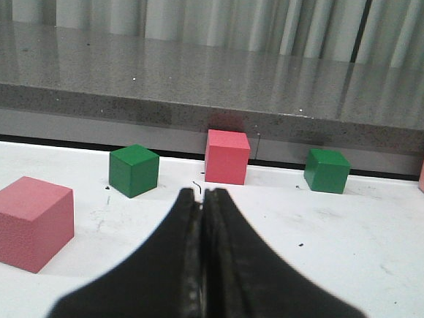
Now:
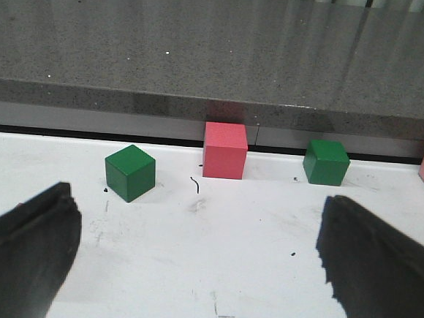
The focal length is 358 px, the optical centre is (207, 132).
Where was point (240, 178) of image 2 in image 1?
[243, 183]
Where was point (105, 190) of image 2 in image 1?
[107, 188]
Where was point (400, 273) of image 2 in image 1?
on the gripper
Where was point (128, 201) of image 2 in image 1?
[130, 197]
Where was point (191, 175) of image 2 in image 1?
[193, 179]
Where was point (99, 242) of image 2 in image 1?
[100, 228]
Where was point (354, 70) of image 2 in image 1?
[346, 97]
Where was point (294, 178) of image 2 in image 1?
[297, 186]
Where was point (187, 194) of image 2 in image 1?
hidden
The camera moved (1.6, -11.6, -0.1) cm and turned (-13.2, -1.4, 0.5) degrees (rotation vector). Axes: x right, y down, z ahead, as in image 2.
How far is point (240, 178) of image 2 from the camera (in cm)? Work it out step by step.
In image 1: (243, 183)
Lens distortion: small
Without the rotation = (243, 183) rotated by (13.2, 1.4, -0.5) degrees = (252, 100)
Parallax in y = 100 − 178 = -78 px
Pixels from centre = 100 − 132 = -32 px
Depth = (focal length × move down − pixels from centre × move ahead) ÷ parallax = (358 × (-11.6) − (-32) × (-0.1)) ÷ (-78) = (-4152.8 − 3.2) ÷ (-78) = -4156 ÷ (-78) = 53.3 cm
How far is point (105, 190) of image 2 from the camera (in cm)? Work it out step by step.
In image 1: (107, 188)
Lens distortion: small
Without the rotation = (107, 188) rotated by (13.2, 1.4, -0.5) degrees = (117, 106)
Parallax in y = 106 − 190 = -84 px
Pixels from centre = 106 − 132 = -26 px
Depth = (focal length × move down − pixels from centre × move ahead) ÷ parallax = (358 × (-11.6) − (-26) × (-0.1)) ÷ (-84) = (-4152.8 − 2.6) ÷ (-84) = -4155.4 ÷ (-84) = 49.5 cm
